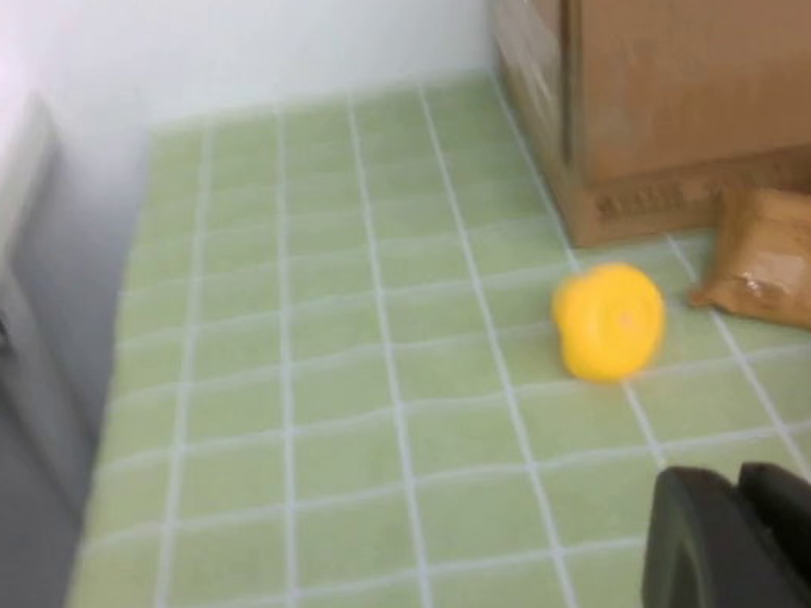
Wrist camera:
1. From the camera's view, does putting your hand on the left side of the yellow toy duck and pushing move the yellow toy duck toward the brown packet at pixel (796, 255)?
Yes
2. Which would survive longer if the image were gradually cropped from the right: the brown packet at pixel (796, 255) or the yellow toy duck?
The yellow toy duck
